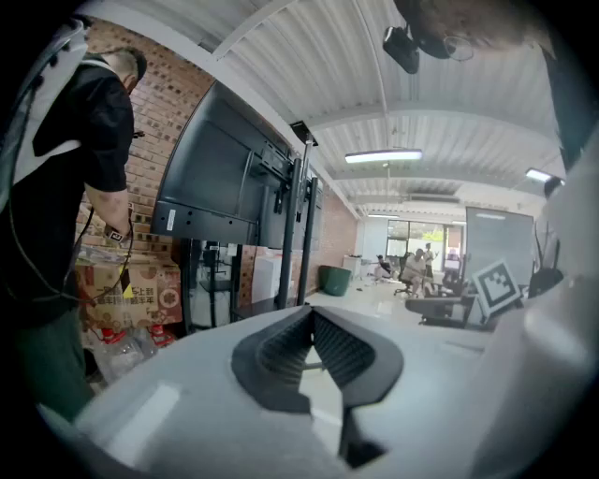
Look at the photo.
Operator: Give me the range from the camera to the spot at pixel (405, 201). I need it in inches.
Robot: 137.8 inches
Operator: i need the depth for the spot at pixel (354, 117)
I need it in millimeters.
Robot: 1396 millimeters
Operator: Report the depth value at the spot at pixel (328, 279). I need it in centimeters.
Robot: 283.9 centimeters
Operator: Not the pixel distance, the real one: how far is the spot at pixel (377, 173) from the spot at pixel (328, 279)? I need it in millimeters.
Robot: 2533 millimeters
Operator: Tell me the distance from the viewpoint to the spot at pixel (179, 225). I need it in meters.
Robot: 0.329 meters
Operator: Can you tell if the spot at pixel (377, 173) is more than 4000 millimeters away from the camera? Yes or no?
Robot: no
